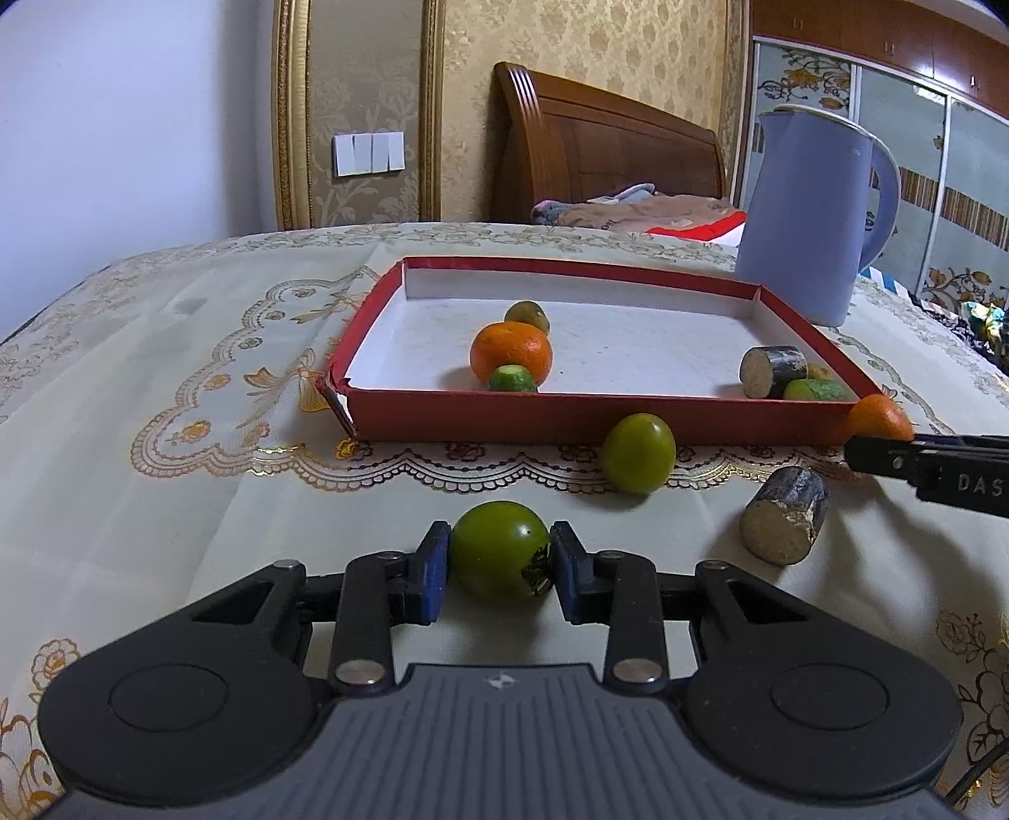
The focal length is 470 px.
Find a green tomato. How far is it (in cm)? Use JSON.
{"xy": [499, 547], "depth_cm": 13.3}
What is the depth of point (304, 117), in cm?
70.0
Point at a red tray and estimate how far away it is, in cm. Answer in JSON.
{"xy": [639, 340], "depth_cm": 32.4}
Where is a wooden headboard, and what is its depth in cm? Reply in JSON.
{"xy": [579, 143], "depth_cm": 125.4}
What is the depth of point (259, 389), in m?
0.254
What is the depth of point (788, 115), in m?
0.342
